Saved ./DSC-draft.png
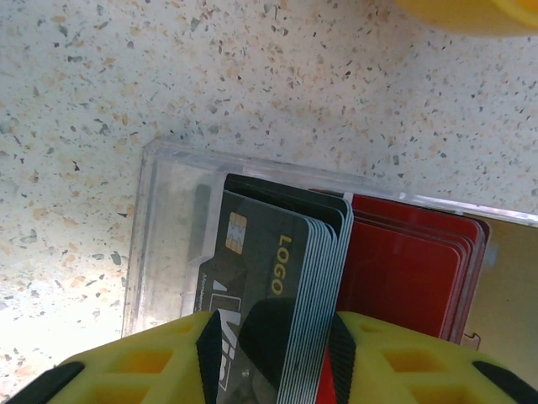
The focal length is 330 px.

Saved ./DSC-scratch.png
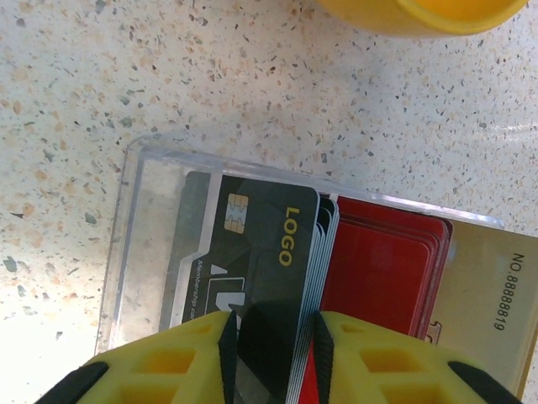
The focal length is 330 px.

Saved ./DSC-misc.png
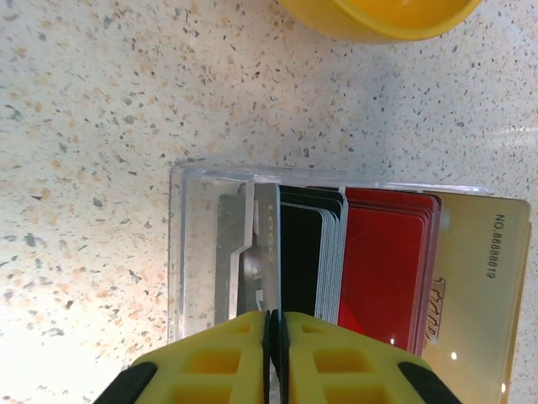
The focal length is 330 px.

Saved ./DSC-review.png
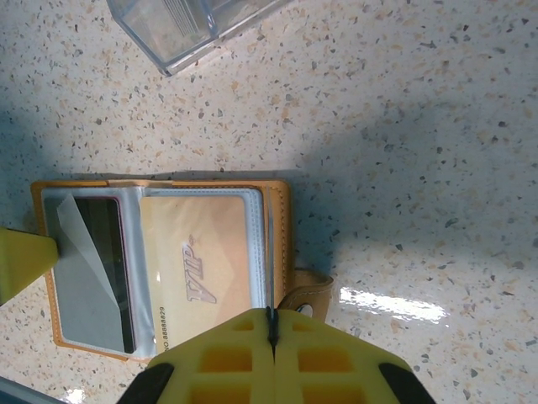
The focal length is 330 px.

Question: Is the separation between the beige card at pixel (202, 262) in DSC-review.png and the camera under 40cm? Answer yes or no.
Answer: yes

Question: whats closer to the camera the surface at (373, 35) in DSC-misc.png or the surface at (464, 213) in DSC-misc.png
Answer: the surface at (373, 35) in DSC-misc.png

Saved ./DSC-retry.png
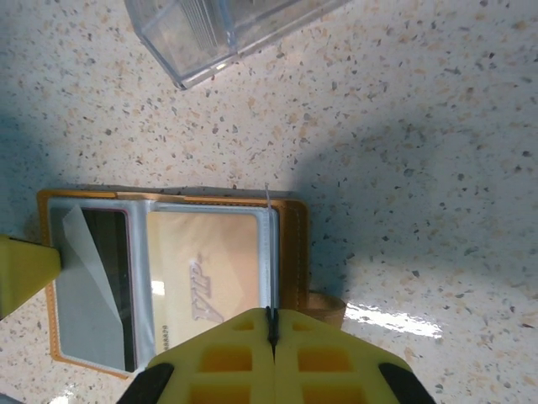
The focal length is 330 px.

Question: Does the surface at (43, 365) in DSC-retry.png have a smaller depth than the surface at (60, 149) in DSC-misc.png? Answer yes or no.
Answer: no

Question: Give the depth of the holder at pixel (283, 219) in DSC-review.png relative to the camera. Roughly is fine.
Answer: 14cm

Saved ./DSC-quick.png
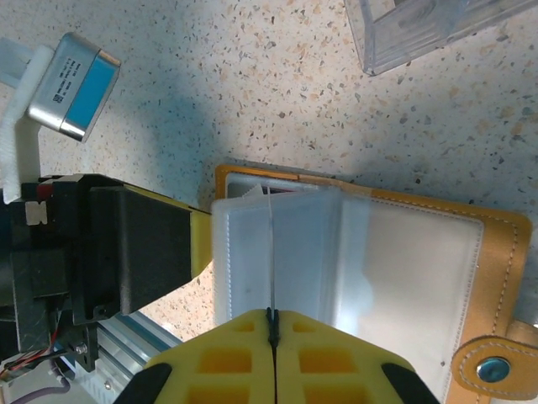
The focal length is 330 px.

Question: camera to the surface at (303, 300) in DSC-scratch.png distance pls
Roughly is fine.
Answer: 8cm

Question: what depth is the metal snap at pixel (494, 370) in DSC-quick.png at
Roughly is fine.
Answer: 13cm

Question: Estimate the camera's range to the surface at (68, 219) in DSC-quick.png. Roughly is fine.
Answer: 14cm

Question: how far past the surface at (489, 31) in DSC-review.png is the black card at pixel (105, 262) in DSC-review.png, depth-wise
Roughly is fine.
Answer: 6cm

